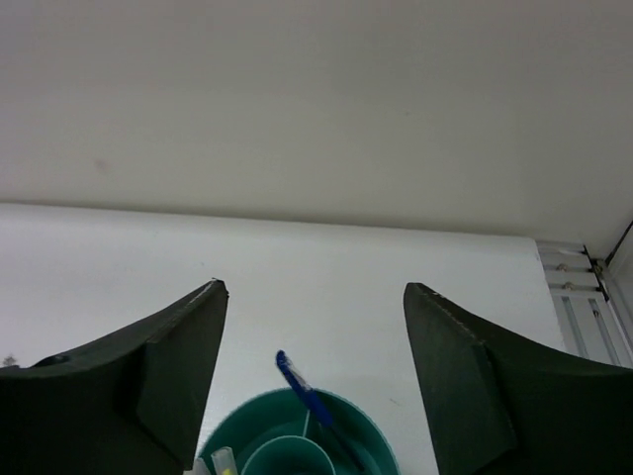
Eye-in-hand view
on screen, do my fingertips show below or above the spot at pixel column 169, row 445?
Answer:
The fingertips appear above the spot at pixel column 169, row 445 in the photo.
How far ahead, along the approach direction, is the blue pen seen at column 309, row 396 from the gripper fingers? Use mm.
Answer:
Around 18 millimetres forward.
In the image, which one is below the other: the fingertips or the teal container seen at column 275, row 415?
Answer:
In the image, the teal container seen at column 275, row 415 is below the fingertips.
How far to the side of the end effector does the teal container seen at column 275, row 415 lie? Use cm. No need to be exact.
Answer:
Something like 3 centimetres to the left.
